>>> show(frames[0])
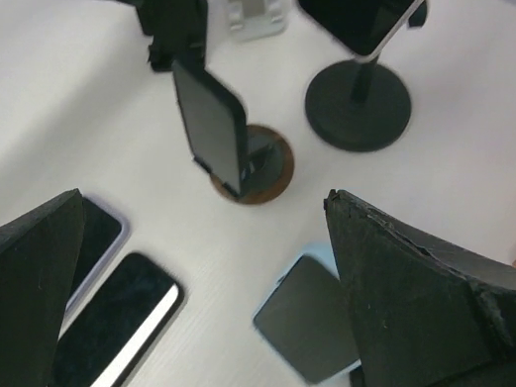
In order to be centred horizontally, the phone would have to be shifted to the right.
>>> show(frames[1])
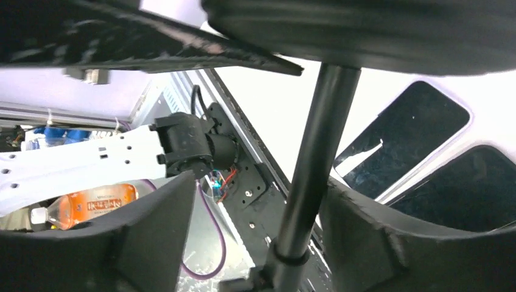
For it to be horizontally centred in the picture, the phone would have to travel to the left.
